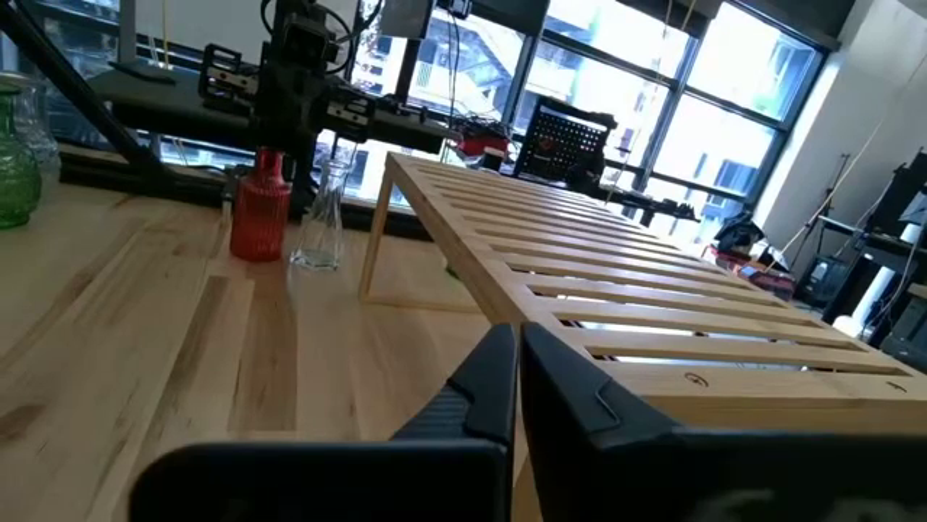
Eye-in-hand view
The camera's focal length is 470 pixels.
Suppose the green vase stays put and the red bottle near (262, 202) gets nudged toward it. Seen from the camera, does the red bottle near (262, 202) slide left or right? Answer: Left.
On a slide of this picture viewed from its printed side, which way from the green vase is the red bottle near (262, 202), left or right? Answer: Right.
